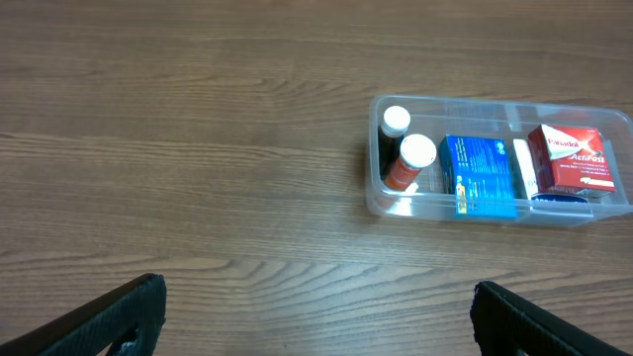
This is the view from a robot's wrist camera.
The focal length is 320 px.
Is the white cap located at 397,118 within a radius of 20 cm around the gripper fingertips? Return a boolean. false
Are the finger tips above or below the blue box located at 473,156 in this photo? below
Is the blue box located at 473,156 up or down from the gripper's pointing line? down
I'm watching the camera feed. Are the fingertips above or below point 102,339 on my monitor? above
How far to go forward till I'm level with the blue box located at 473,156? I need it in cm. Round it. ~33 cm
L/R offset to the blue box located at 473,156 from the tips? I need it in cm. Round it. right by 21 cm
